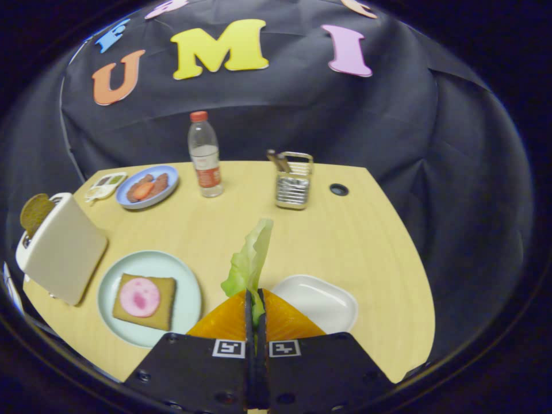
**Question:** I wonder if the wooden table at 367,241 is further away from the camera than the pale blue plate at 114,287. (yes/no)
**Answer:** Yes.

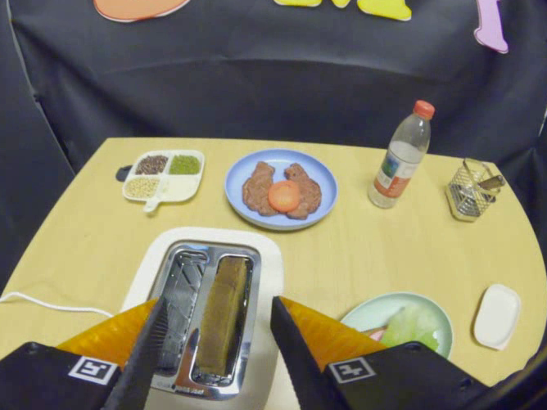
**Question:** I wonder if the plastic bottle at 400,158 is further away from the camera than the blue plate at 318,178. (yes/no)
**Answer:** No.

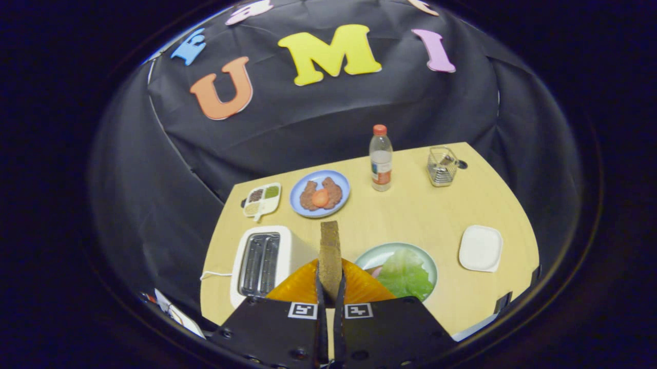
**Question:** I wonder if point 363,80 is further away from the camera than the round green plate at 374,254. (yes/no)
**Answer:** Yes.

